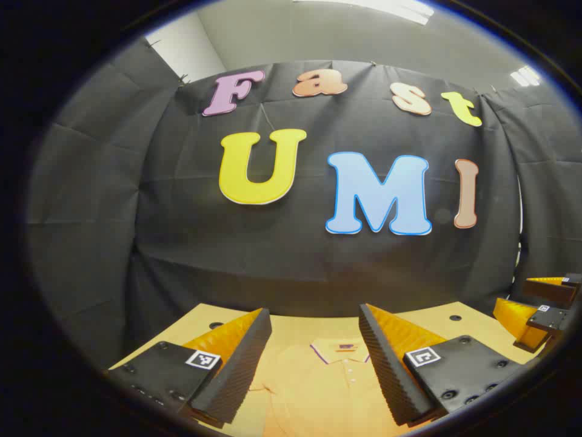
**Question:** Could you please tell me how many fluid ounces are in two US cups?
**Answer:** 16 US fluid ounces

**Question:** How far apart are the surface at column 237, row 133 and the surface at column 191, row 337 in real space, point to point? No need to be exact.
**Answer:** approx. 0.88 meters

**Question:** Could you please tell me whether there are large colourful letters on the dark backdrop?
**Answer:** Yes, there are large colourful letters on the dark backdrop.

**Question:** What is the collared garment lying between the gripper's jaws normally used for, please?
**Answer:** Wearing on the upper body

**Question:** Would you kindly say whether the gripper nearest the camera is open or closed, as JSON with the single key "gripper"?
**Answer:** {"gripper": "open"}

